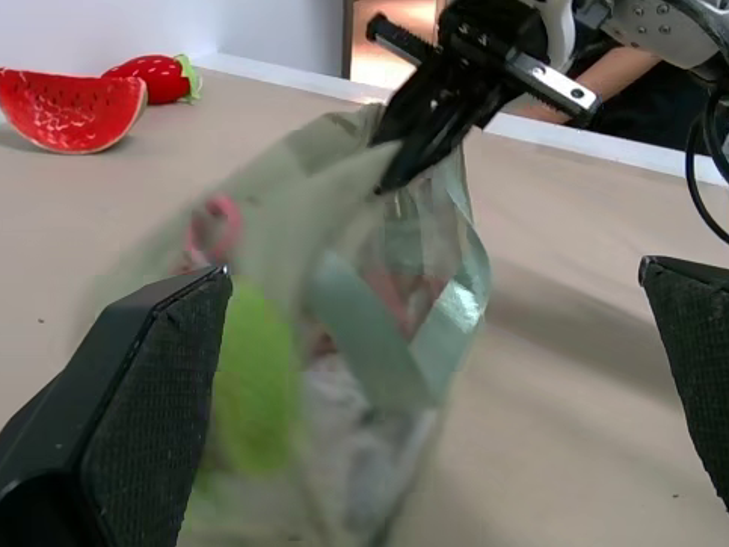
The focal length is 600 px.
What is the distance between the watermelon slice at (65, 108) and the surface at (147, 528), measured point to point? (in millimeters) Format: JSON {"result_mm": 623}
How far back from the lens is the surface at (118, 82)? (in millimeters) Format: JSON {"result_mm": 596}
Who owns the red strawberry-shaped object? The photo can't tell
How far does the camera sit from the watermelon slice at (65, 108)? (in millimeters) Format: JSON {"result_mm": 596}
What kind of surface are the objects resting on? They are on a plain, beige tabletop.
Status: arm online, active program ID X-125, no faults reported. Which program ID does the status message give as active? The active program ID is X-125.
Let me know whether the surface at (77, 67) is farther from the camera than 400 mm. Format: JSON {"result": true}
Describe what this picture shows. A black robotic gripper holds a translucent pale green bag with colorful items inside, while a watermelon slice and a strawberry-shaped object sit behind it.
